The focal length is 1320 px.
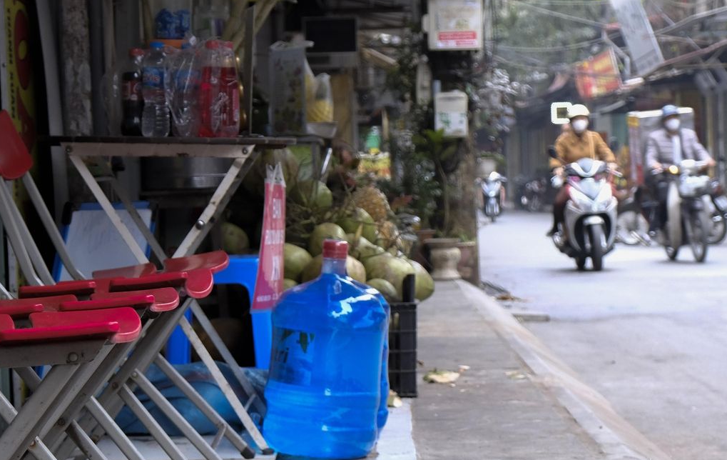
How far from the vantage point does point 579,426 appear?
18.2 feet

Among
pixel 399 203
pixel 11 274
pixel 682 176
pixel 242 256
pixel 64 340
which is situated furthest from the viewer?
pixel 682 176

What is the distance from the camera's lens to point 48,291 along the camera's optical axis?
3493mm

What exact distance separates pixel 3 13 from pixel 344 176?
114 inches

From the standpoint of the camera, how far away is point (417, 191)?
1356 cm

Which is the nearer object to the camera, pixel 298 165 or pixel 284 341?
pixel 284 341

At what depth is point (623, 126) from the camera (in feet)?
143

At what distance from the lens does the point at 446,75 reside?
537 inches

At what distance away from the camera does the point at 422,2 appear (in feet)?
49.2

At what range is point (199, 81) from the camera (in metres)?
4.98

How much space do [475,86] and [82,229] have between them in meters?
9.88

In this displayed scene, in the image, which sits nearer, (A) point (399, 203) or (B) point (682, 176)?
(A) point (399, 203)

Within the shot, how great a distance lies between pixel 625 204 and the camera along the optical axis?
22078mm

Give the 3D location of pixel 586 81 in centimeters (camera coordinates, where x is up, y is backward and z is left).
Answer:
(447, -4079, -674)

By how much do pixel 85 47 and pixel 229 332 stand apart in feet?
4.77

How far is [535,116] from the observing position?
161 feet

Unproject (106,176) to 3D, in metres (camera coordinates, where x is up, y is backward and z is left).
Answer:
(0.19, -4.69, 0.92)

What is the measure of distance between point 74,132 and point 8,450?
111 inches

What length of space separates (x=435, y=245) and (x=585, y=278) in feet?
8.61

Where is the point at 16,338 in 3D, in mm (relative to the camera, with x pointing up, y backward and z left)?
(-196, -2353, 628)

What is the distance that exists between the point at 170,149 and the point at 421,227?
31.1ft

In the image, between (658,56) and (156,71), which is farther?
(658,56)

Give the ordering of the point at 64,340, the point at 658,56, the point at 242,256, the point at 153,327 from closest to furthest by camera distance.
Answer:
the point at 64,340 → the point at 153,327 → the point at 242,256 → the point at 658,56
